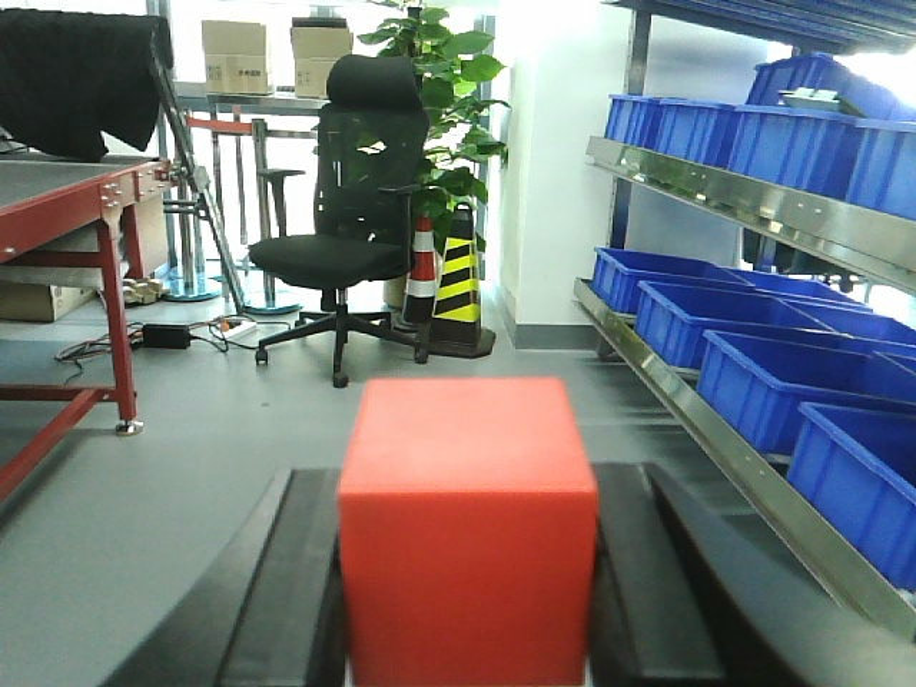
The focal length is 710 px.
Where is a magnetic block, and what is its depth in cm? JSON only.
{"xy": [468, 494], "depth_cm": 8.5}
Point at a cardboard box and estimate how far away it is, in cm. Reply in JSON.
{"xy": [236, 56], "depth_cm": 320.2}
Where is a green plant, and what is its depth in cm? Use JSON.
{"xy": [452, 63], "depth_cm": 318.9}
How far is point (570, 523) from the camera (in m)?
0.086
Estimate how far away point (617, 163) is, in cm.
238.3
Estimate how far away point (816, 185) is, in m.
1.591
